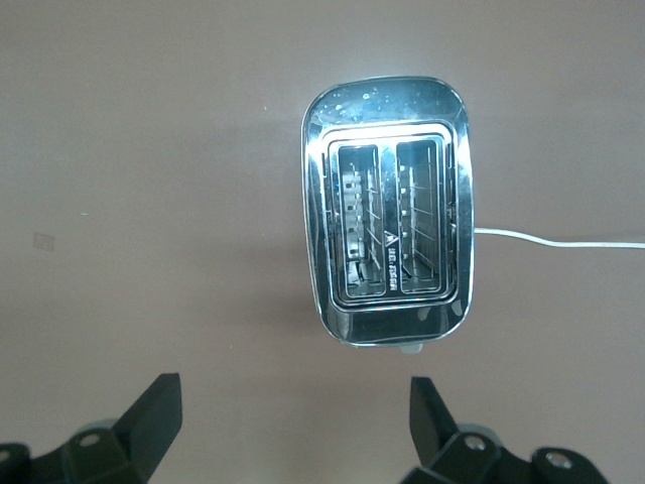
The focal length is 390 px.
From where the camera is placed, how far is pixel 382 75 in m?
0.511

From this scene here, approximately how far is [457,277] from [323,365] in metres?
0.284

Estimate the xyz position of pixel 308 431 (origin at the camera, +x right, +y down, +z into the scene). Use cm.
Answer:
(-2.5, 28.7, 59.4)

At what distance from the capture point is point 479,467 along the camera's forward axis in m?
0.095

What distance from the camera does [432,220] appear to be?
0.380m

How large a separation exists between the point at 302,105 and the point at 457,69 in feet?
0.682

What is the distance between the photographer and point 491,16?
49.8cm

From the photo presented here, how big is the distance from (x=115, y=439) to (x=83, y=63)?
0.560 metres

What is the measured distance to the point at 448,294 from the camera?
37.3 cm

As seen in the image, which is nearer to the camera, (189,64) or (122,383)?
(189,64)

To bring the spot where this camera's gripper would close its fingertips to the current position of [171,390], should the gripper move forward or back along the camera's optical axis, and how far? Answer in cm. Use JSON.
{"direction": "back", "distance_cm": 2.1}

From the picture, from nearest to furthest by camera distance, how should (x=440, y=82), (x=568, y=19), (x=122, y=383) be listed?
1. (x=440, y=82)
2. (x=568, y=19)
3. (x=122, y=383)

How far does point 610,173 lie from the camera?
0.526 meters

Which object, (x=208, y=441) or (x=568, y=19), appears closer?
(x=568, y=19)

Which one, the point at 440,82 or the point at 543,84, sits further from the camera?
the point at 543,84

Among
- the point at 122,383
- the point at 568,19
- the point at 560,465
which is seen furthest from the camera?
the point at 122,383

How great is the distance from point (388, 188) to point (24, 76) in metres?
0.513

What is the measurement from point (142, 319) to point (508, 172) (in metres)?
0.557

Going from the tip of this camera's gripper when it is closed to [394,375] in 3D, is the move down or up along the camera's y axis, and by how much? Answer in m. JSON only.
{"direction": "down", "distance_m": 0.137}

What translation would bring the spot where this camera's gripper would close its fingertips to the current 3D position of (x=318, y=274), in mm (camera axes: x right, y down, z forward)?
(5, -30, 205)

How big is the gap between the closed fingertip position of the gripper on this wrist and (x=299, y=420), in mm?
478

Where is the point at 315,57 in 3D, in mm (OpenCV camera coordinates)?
(-12, -243, 508)

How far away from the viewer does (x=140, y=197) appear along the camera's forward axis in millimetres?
539

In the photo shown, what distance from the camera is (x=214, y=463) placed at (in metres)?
0.604

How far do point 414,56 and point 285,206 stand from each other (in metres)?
0.260

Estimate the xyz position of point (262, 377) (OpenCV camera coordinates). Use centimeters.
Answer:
(-9.3, 20.0, 58.1)

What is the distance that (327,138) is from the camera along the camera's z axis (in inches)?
13.67
